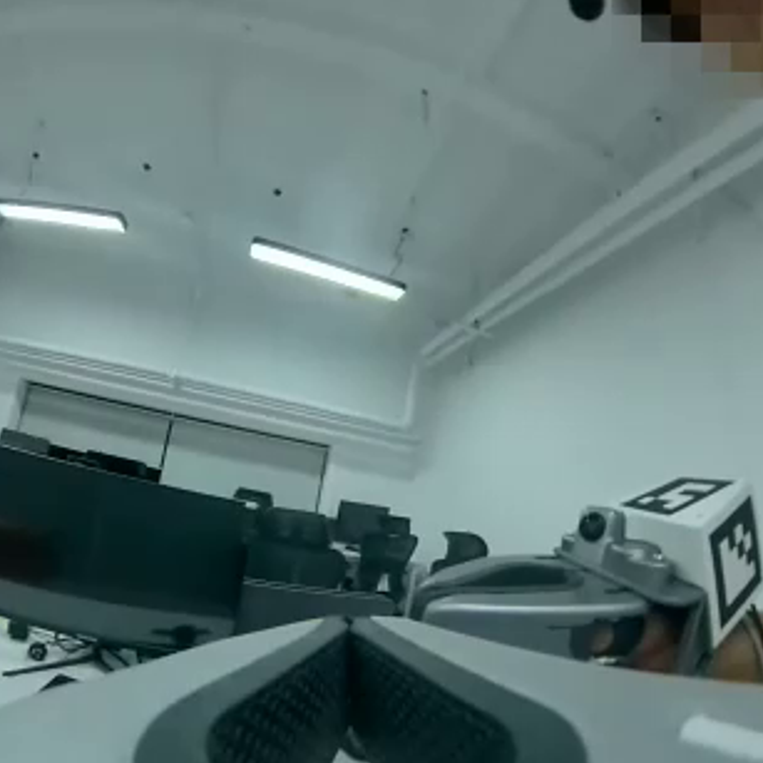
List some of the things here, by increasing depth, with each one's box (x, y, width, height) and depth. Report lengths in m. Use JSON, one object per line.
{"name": "black computer monitor", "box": [236, 579, 159, 55], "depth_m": 0.881}
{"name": "black office chair", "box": [246, 539, 102, 50], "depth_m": 1.732}
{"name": "black office chair", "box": [258, 507, 73, 42], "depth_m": 1.818}
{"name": "black office chair", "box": [430, 532, 60, 42], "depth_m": 1.987}
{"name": "black office chair", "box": [355, 532, 63, 72], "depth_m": 3.228}
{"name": "black computer monitor", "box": [336, 500, 54, 47], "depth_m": 3.723}

